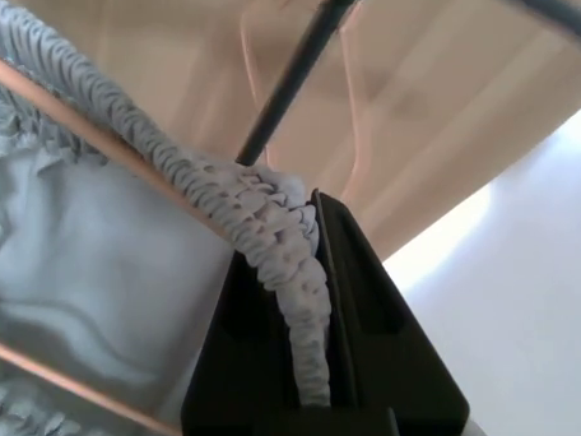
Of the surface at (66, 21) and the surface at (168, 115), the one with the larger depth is the surface at (168, 115).
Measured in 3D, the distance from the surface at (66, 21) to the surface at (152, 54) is 11.5 cm.
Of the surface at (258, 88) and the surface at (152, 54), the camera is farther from the surface at (258, 88).
